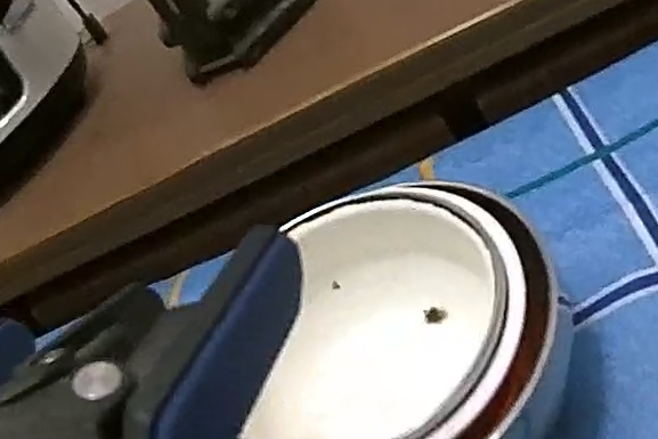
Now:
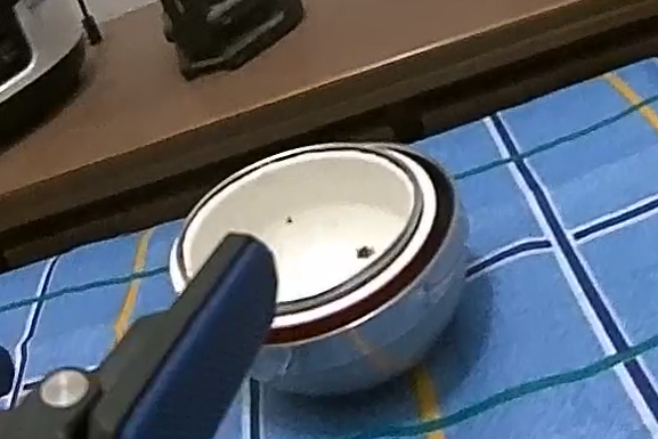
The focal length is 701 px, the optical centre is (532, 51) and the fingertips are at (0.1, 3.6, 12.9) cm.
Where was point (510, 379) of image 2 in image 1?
out of view
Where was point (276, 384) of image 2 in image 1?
out of view
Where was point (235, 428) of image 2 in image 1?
out of view
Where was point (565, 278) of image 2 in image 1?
out of view
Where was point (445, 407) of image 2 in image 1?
out of view
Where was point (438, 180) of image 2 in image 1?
[519, 236]
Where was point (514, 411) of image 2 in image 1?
out of view
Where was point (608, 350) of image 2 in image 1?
out of view
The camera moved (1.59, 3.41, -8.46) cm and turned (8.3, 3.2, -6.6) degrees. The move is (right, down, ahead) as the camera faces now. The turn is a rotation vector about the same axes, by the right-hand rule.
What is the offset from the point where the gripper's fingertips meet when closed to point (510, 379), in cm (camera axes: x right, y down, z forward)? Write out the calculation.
Same point in image 1: out of view, so can't triangulate
Depth ≈ 25.7 cm
Right of the camera ≈ -0.9 cm
Down from the camera ≈ 13.0 cm
Offset = (right, down, depth) - fingertips = (-0.9, 13.0, 25.7) - (0.1, 3.6, 12.9) = (-1.0, 9.4, 12.8) cm
If I closed now, would that point be between the fingertips? no
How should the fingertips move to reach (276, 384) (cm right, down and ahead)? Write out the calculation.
Same point in image 1: out of view, so can't triangulate
Depth ≈ 23.5 cm
Right of the camera ≈ -9.8 cm
Down from the camera ≈ 12.8 cm
Offset = (right, down, depth) - fingertips = (-9.8, 12.8, 23.5) - (0.1, 3.6, 12.9) = (-9.9, 9.2, 10.6) cm
If I closed now, would that point be between the fingertips? no
